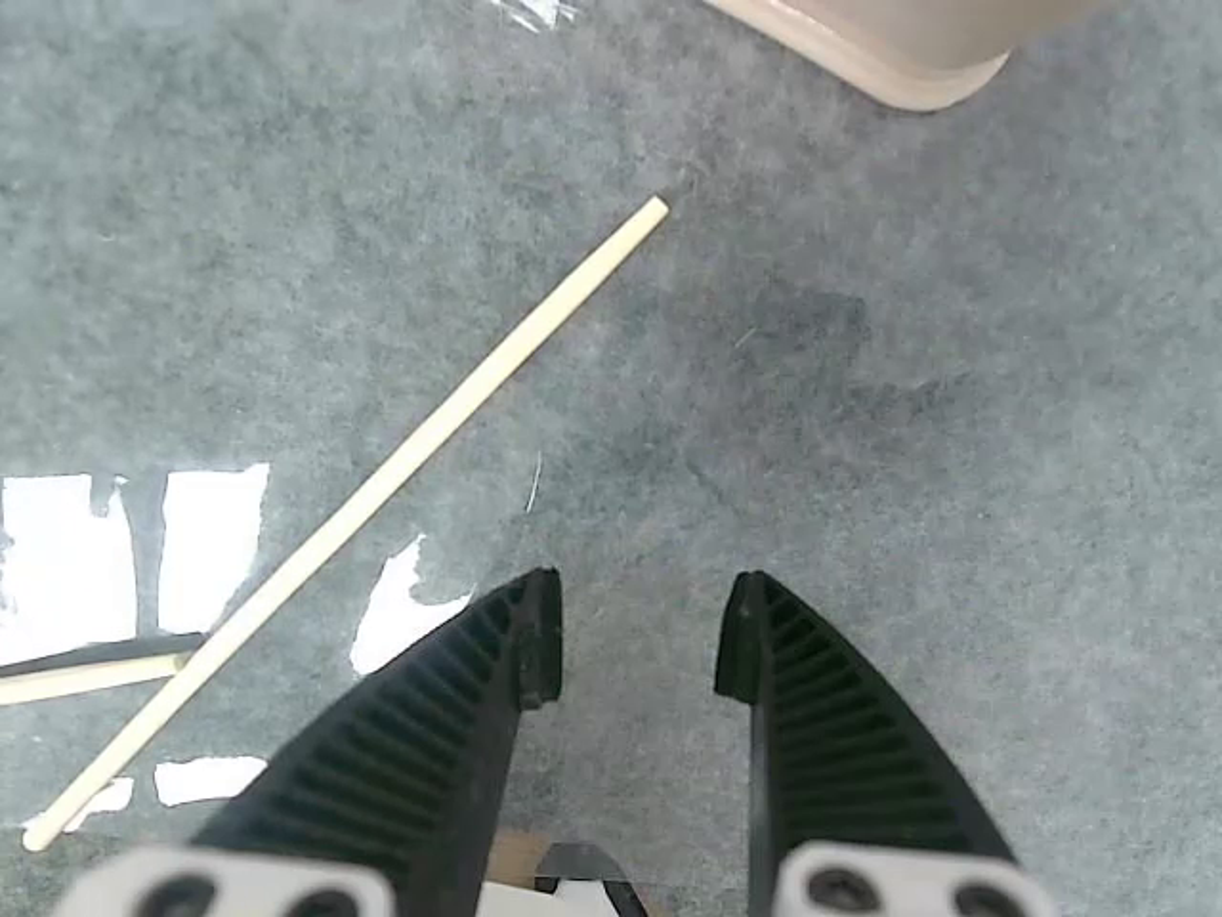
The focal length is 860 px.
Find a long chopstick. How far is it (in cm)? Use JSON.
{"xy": [363, 507], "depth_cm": 18.5}
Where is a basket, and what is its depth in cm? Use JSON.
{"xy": [898, 67], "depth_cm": 16.7}
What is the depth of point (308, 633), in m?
0.189
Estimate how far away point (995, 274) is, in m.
0.187
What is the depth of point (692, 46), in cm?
17.5
